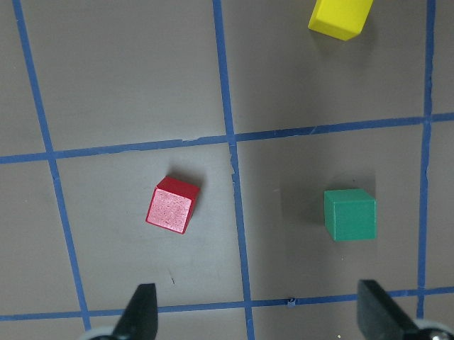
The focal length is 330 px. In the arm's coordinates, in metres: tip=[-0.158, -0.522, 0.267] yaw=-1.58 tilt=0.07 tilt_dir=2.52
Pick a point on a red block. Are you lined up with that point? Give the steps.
Red block: at (174, 197)
Spot straight below the gripper: (247, 180)
Offset right in the image ~ -0.086 m
Offset up in the image ~ -0.009 m
Image right, in the arm's axes = (cos(yaw), sin(yaw)) = (cos(-1.58), sin(-1.58)) = (-0.009, -1.000)
Image up, in the arm's axes = (-sin(yaw), cos(yaw)) = (1.000, -0.009)
Move = offset right * image right + offset up * image up = -0.086 * (-0.009, -1.000) + (-0.009) * (1.000, -0.009) = (-0.008, 0.086) m
Goal = tip + move = (-0.158, -0.522) + (-0.008, 0.086) = (-0.166, -0.436) m
Length of the move = sqrt((-0.008)**2 + 0.086**2) = 0.086 m
Lined up (within 0.02 m)? 0.086 >= 0.02, so no
